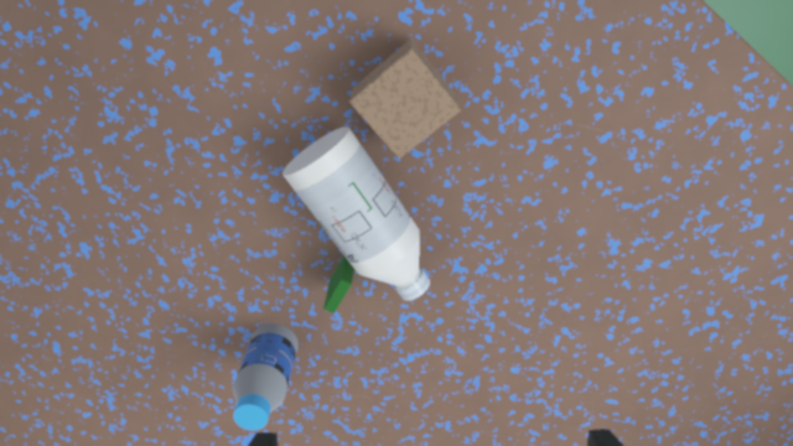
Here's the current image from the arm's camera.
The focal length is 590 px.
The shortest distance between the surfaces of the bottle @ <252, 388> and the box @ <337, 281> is 2.9 in.
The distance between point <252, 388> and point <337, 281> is 4.8 in.
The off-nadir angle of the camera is 26°.
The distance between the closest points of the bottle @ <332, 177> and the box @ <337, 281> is 0.3 in.
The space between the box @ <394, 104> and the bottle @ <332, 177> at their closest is 0.7 in.
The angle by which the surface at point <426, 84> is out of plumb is 90°.
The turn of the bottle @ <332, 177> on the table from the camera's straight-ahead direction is 34°.
